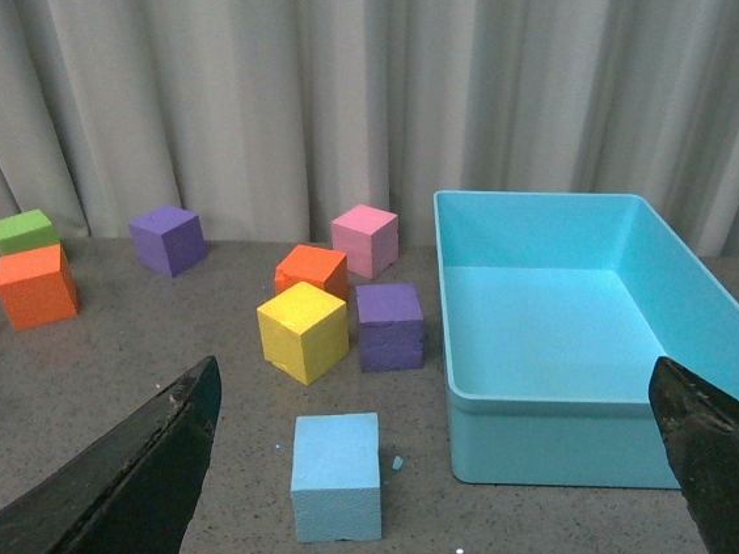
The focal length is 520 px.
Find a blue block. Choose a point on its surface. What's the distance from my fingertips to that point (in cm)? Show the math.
Where the fingertips would meet: at (423, 371), depth ≈ 10.0 cm
Blue block: at (336, 480), depth ≈ 33.2 cm
Ahead = object depth - fingertip depth = 33.2 - 10.0 = 23.2 cm
Right of the fingertips ≈ -3.7 cm
Down from the fingertips ≈ 12.2 cm
Total distance = √(ahead² + right² + down²) = √(23.2² + (-3.7)² + 12.2²) = 26.5 cm
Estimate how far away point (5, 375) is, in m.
0.49
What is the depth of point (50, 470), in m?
0.40
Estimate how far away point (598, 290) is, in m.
0.60
